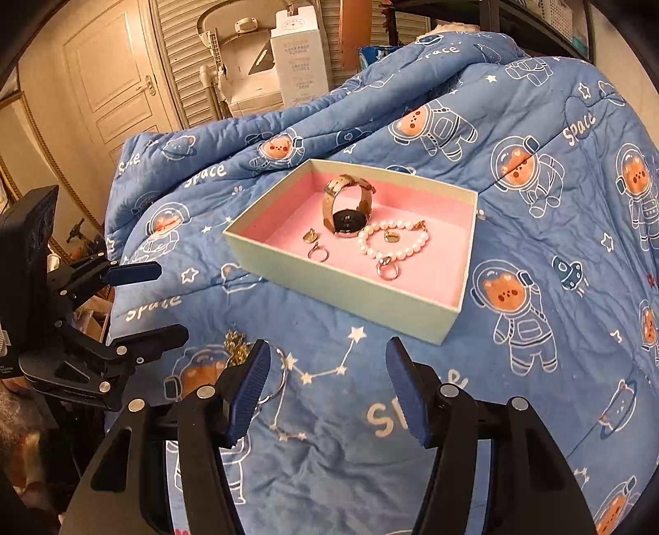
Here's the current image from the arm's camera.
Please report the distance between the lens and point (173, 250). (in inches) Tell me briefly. Depth: 10.2 in.
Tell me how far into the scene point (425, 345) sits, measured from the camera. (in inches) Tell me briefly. Approximately 6.7 in.
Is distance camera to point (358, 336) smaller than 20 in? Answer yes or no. Yes
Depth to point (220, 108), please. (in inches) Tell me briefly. I'd estimate 38.8 in.
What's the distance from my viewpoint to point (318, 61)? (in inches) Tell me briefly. 16.3 in or so.
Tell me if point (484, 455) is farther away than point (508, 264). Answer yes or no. No
